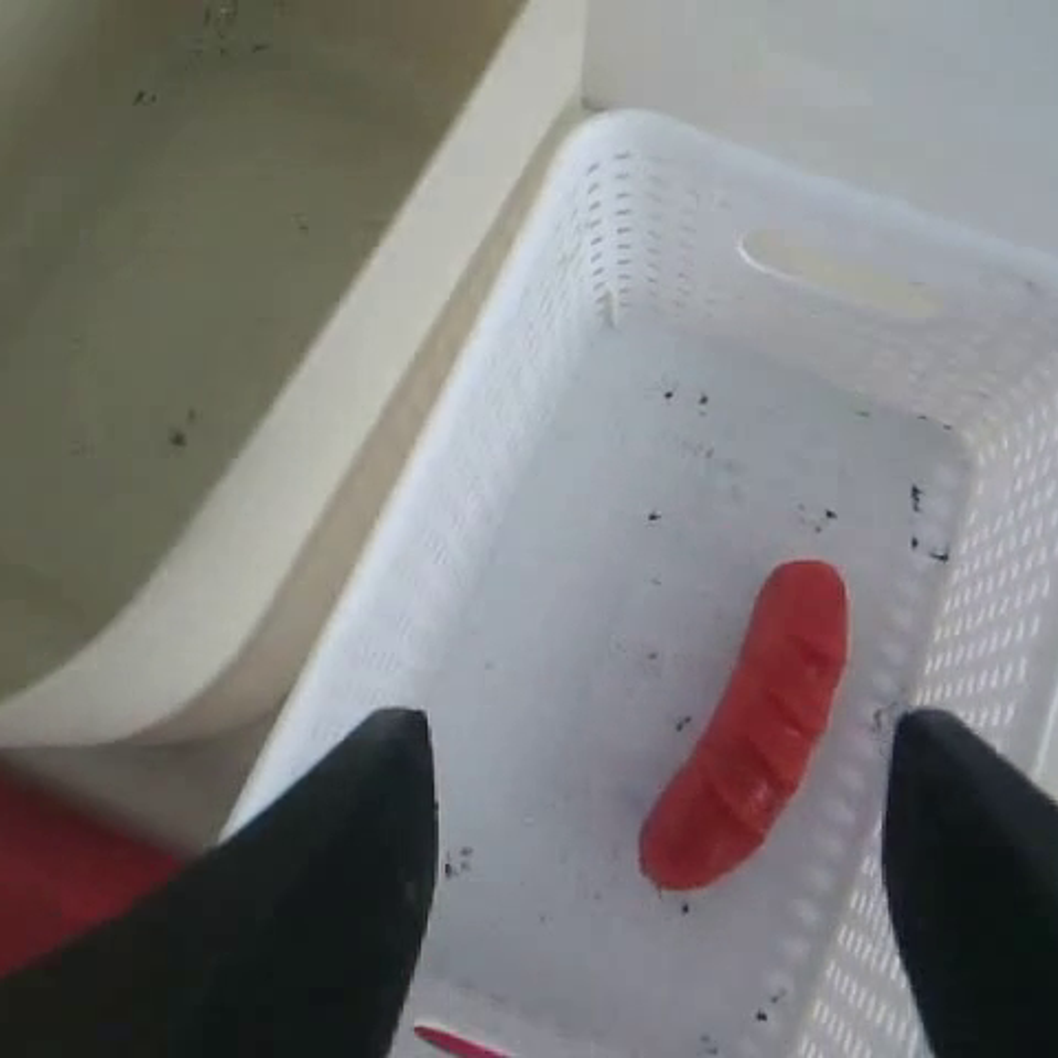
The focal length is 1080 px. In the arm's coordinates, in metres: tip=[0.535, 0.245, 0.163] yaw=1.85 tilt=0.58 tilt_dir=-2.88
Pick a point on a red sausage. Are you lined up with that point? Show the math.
Red sausage: at (728, 794)
Where the gripper would land: (637, 757)
Gap right in the picture ≈ 0.023 m
Gap up in the picture ≈ -0.009 m
Picture right, in the arm's axes = (cos(yaw), sin(yaw)) = (cos(1.85), sin(1.85)) = (-0.276, 0.961)
Picture up, in the arm's axes = (-sin(yaw), cos(yaw)) = (-0.961, -0.276)
Move = gap right · picture right + gap up · picture up = 0.023 · (-0.276, 0.961) + (-0.009) · (-0.961, -0.276) = (0.002, 0.025) m
New position = tip + move = (0.535, 0.245) + (0.002, 0.025) = (0.537, 0.270) m
Length of the move = √(0.002² + 0.025²) = 0.025 m
Lined up (within 0.02 m)? 0.025 ≥ 0.02, so no
